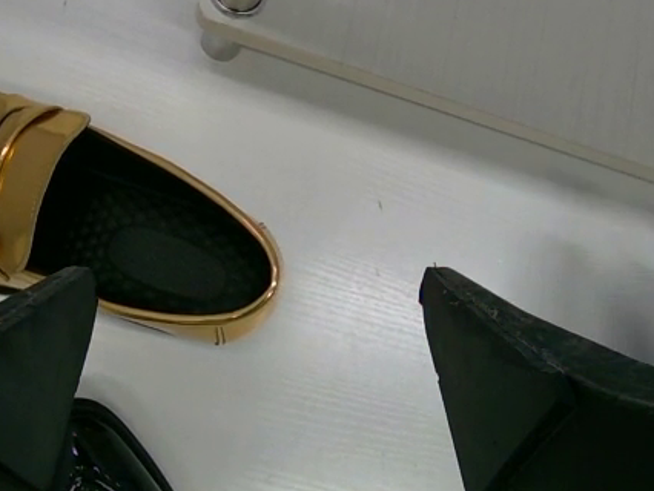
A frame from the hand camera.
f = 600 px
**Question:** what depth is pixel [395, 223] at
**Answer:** It's roughly 39.1 cm from the lens.

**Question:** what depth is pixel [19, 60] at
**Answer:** It's roughly 33.0 cm from the lens.

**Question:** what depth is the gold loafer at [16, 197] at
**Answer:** It's roughly 25.2 cm from the lens.

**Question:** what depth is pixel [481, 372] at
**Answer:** It's roughly 11.0 cm from the lens.

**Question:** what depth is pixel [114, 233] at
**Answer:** It's roughly 31.0 cm from the lens.

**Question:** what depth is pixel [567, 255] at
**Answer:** It's roughly 42.8 cm from the lens.

